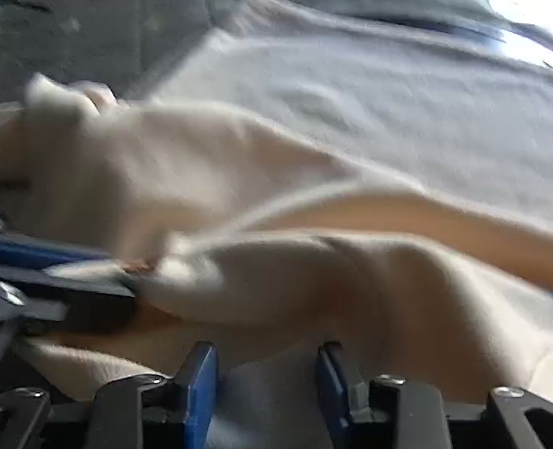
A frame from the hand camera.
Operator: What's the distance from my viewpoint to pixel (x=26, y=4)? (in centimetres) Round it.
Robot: 45 centimetres
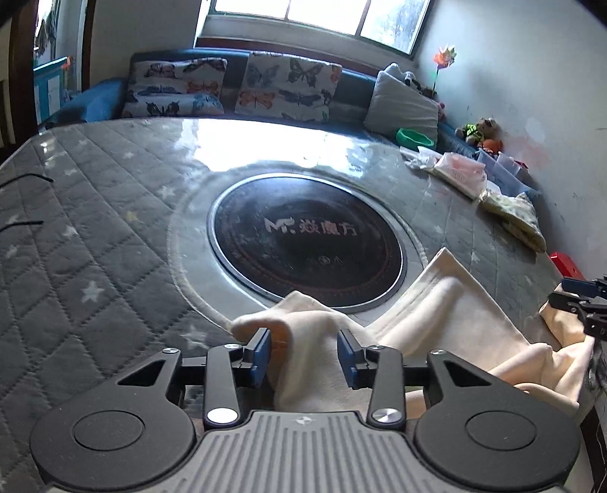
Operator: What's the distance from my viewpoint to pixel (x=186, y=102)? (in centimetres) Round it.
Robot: 127 centimetres
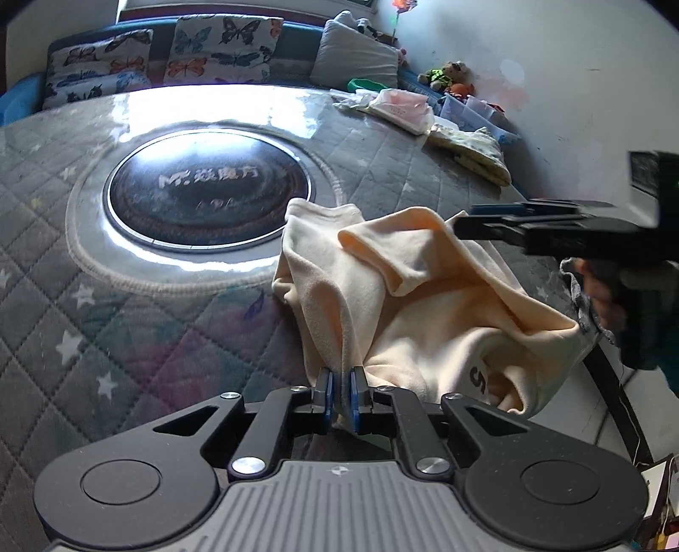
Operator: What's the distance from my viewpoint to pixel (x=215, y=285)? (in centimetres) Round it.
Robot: 22 centimetres
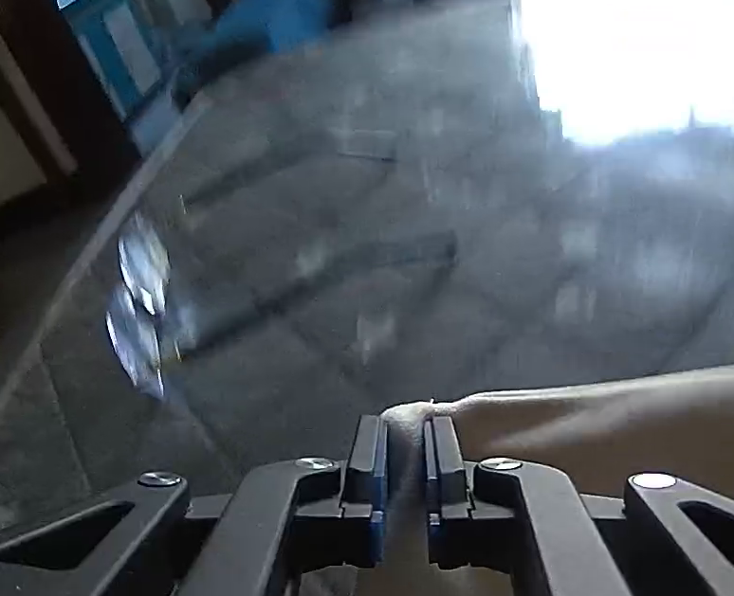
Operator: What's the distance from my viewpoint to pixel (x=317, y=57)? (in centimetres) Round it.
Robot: 56 centimetres
